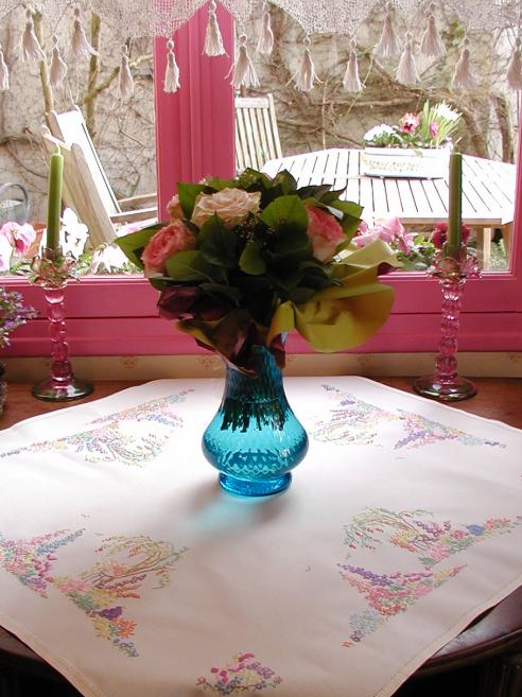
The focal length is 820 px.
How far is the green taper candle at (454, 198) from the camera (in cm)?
142.9
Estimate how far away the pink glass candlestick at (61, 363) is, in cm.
153.2
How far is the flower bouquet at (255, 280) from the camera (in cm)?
101.2
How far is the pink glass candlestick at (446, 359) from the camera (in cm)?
151.7
